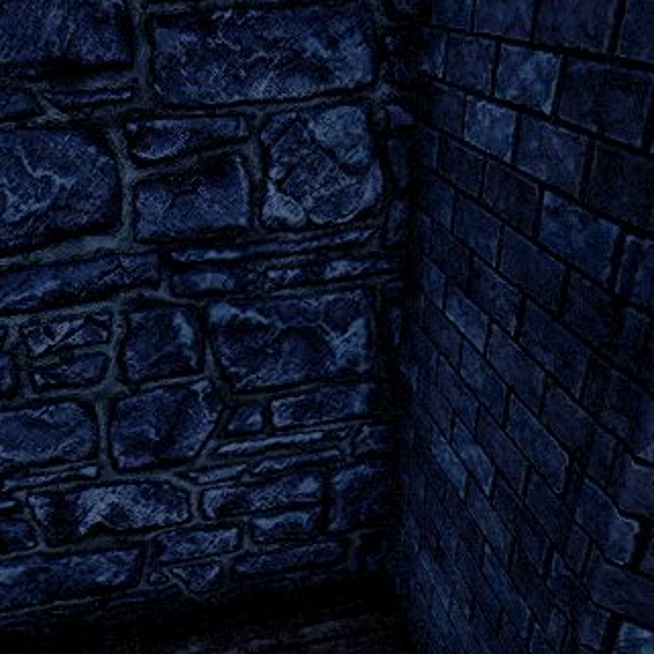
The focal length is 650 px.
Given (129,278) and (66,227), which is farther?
(129,278)

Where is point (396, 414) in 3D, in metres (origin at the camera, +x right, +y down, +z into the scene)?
(0.36, 0.48, 3.67)

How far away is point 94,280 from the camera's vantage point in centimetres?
285

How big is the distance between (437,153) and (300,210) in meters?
0.65

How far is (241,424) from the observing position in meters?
3.45

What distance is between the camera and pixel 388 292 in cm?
330

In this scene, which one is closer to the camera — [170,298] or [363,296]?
[170,298]

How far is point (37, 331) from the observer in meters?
2.89

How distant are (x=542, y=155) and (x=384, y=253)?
4.03 feet

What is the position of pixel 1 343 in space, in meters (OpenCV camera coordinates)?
(-1.51, 0.07, 2.87)

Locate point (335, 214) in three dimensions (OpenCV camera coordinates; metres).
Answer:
(0.02, -0.52, 3.02)

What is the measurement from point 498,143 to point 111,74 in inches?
58.6

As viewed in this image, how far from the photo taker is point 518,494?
2466 mm

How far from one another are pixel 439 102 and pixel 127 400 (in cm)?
200

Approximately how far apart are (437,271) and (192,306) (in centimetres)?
113

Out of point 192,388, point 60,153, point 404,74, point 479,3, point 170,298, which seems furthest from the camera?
point 192,388

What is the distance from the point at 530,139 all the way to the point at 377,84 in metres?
0.94

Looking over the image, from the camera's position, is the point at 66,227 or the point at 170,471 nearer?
the point at 66,227

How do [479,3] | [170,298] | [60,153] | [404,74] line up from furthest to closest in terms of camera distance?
1. [170,298]
2. [404,74]
3. [60,153]
4. [479,3]

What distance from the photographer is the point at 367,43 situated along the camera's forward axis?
2.69m

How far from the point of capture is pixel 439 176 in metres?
2.74

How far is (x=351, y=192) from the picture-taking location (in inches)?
117

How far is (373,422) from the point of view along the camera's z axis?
369 cm
